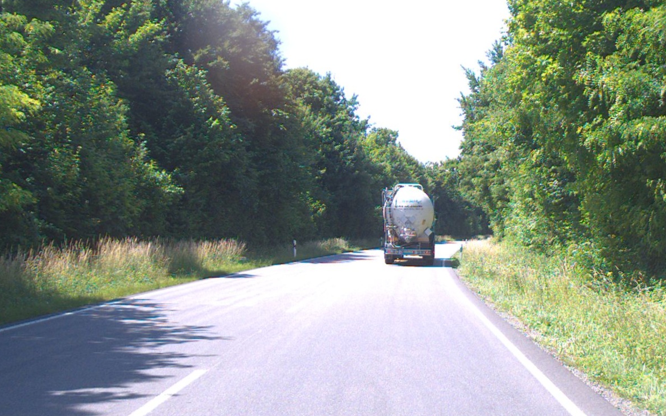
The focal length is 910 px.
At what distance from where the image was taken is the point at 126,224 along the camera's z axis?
33.7 meters

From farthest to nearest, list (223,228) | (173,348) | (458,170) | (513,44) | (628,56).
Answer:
(458,170) → (223,228) → (513,44) → (628,56) → (173,348)

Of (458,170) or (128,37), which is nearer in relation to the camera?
(128,37)

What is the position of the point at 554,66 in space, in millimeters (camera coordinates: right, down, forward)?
(4839, -2946, 19647)

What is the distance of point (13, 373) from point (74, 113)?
26.6 m

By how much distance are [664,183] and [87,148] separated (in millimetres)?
20578

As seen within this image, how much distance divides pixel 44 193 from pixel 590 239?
54.7 feet

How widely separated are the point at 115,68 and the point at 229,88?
10360 millimetres

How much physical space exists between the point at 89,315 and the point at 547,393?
1055 centimetres

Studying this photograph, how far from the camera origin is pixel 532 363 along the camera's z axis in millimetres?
10919

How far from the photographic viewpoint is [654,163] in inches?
768

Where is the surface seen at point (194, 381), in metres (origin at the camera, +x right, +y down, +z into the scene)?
(-1.44, 1.73, 9.67)

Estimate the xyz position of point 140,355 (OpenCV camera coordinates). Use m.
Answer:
(-2.40, 1.77, 11.65)

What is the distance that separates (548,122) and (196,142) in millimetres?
22462

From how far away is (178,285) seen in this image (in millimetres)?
26747

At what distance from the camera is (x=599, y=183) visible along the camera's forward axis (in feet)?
77.2

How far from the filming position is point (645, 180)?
19.8 metres

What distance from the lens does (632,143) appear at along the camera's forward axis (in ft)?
60.4

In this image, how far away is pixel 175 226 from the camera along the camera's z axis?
4173 cm

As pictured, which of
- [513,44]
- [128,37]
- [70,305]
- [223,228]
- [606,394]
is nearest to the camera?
[606,394]

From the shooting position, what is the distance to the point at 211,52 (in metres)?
49.4

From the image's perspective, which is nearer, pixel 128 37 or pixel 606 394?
pixel 606 394
